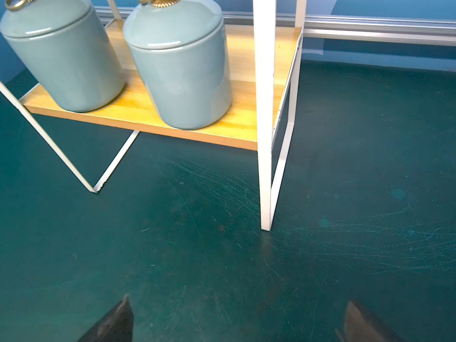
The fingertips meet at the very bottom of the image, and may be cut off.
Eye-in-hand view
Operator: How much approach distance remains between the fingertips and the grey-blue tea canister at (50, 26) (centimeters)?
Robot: Approximately 17.1 centimeters.
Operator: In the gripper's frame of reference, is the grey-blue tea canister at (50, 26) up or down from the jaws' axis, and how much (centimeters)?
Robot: It's 10.7 centimeters up.
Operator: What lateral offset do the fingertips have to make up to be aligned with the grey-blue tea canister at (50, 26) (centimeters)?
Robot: Should be 15.5 centimeters to the left.
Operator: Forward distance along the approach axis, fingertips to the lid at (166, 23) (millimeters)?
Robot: Looks like 141 millimeters.
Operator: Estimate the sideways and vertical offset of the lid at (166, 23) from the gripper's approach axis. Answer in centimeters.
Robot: Go 5.1 centimeters to the left and 10.6 centimeters up.
